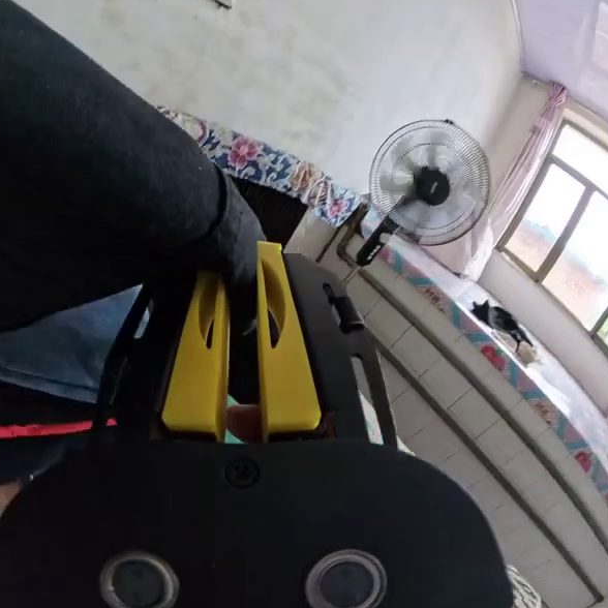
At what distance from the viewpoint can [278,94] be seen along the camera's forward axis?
767 mm

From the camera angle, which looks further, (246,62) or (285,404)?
(246,62)

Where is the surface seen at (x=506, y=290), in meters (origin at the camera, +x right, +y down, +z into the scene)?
(1.886, -0.051, 2.399)

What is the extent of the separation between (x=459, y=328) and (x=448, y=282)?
1.059ft

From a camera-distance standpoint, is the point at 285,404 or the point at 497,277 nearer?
the point at 285,404

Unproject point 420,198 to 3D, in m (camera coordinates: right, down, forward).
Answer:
(0.398, -0.334, 0.895)

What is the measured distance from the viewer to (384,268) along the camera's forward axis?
56.33 inches

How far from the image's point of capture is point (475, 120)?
1758 millimetres

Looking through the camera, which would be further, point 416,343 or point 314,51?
point 416,343

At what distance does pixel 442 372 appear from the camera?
130.4cm

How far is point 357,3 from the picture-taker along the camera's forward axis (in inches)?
25.46

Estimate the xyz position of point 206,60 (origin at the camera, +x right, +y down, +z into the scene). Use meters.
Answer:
(-0.236, -0.635, 0.554)

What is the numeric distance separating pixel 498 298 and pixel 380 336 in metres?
1.715

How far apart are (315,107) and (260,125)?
0.796ft

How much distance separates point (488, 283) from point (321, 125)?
7.569 feet

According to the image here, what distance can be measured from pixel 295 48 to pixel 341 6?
248 mm

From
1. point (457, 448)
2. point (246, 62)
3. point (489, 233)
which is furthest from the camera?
point (489, 233)

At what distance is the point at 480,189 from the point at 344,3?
30.40 inches

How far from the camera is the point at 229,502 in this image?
4.6 cm

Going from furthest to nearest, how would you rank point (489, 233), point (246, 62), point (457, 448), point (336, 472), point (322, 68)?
point (489, 233)
point (457, 448)
point (322, 68)
point (246, 62)
point (336, 472)

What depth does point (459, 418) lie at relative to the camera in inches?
49.55

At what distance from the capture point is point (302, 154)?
1020mm

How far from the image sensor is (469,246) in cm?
187.8
